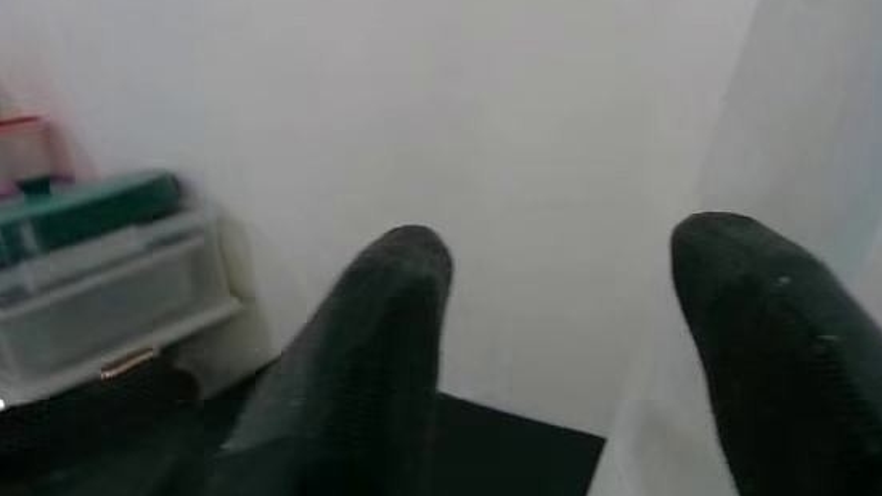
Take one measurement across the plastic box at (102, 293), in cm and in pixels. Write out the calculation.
True size ≈ 15.6 cm
Opposite edges: (86, 244), (123, 357)
Apparent size = √((123 - 86)² + (357 - 244)²) = 119 px
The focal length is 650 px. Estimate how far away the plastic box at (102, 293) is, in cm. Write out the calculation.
Depth = focal length · true size / apparent size = 650 · 15.6 / 119 = 85.2 cm
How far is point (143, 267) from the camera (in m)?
0.884
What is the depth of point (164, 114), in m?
0.883
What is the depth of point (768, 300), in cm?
7.2
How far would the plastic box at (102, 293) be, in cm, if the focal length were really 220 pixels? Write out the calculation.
Depth = focal length · true size / apparent size = 220 · 15.6 / 119 = 28.8 cm
